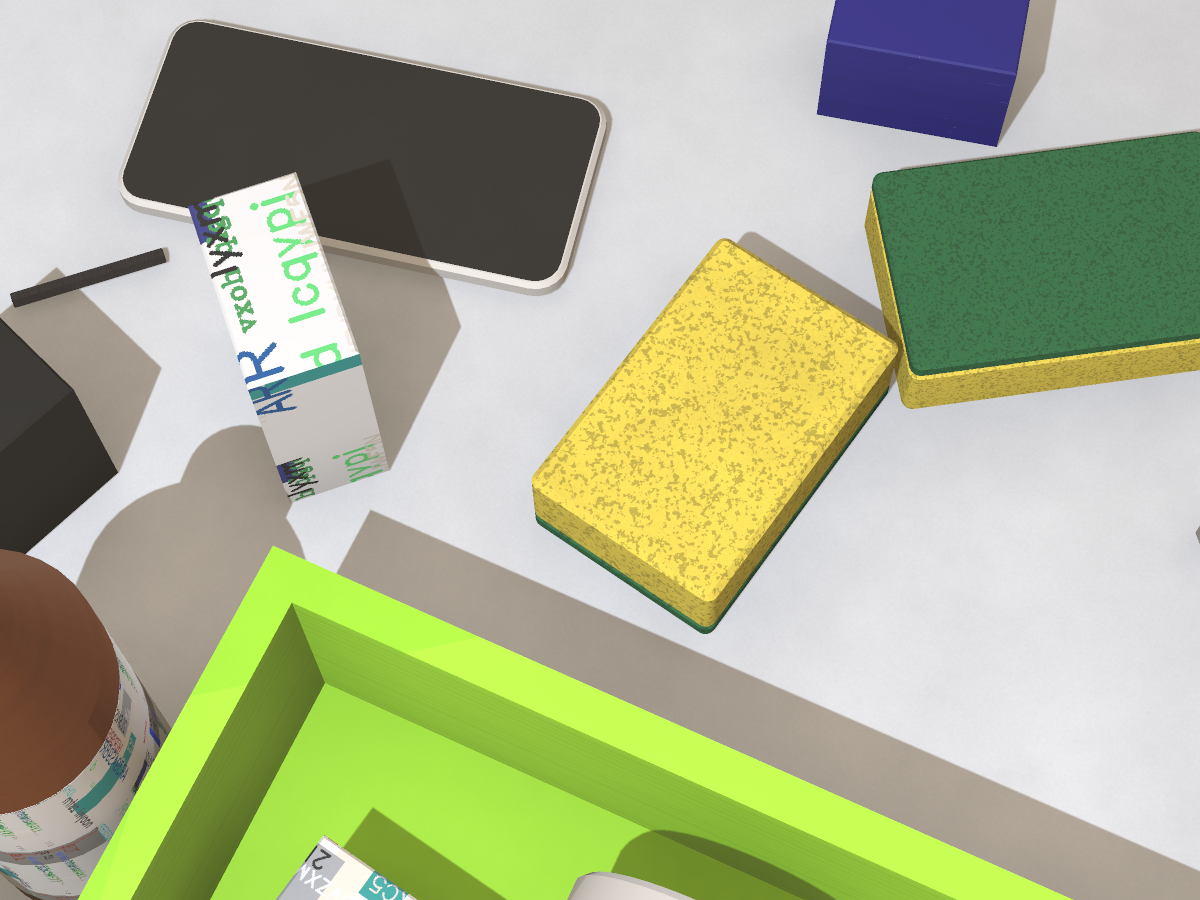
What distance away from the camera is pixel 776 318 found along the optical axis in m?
0.70

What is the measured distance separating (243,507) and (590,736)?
0.16 metres

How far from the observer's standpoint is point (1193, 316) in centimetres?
69.8

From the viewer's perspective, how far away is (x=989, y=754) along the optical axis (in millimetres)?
679

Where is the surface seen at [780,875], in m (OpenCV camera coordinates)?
(0.050, 0.118, 0.648)

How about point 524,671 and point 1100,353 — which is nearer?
point 524,671

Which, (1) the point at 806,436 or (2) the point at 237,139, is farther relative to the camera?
(2) the point at 237,139

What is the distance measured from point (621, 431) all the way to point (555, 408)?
4.4cm

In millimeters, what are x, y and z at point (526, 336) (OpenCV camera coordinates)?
(-23, -36, 733)

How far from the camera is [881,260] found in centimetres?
72.2

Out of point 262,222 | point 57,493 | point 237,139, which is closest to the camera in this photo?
point 262,222

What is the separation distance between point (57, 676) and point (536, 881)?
0.18m

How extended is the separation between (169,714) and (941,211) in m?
0.28

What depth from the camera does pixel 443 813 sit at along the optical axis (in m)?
0.67

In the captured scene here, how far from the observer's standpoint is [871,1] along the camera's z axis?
727 mm

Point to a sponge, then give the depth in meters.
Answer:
(713, 434), 0.684 meters

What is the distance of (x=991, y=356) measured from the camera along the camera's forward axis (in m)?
0.69

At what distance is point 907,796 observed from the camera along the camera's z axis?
2.213ft
